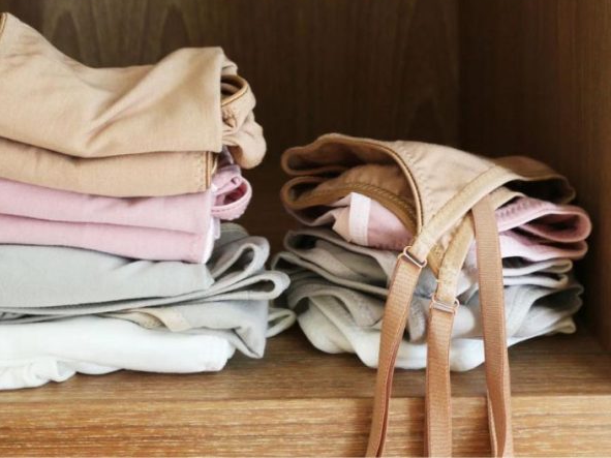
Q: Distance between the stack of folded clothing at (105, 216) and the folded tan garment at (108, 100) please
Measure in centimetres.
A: Roughly 6.7 cm
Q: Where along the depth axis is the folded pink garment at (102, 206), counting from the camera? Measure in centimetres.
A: Roughly 85.9 cm
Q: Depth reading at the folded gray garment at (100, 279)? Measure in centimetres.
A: Roughly 85.2 cm
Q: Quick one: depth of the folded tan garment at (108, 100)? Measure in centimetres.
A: Roughly 86.9 cm
